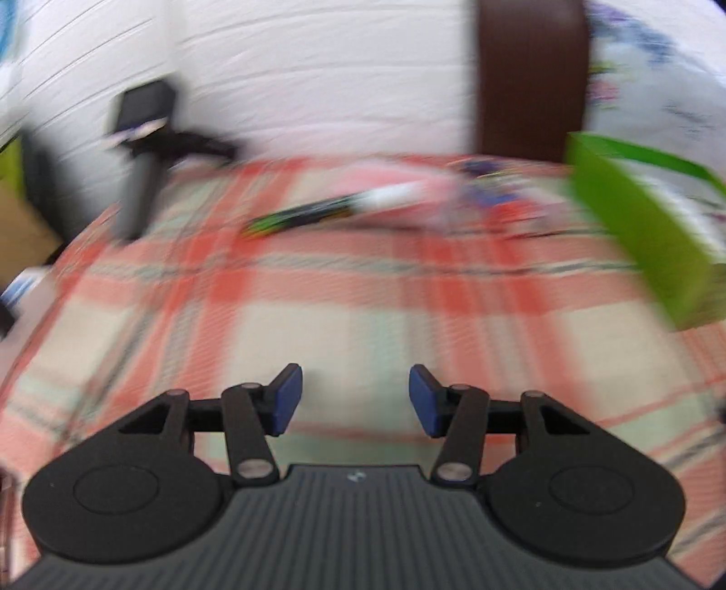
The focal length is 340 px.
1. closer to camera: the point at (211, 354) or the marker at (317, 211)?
Looks like the point at (211, 354).
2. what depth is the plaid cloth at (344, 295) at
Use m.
0.210 meters or so.
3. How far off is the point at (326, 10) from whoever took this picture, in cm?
Its depth is about 28.8 centimeters.
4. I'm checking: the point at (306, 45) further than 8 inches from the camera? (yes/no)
yes
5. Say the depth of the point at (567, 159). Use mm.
That's 370 millimeters.
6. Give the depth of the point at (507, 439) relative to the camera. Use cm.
About 13.5 centimeters.
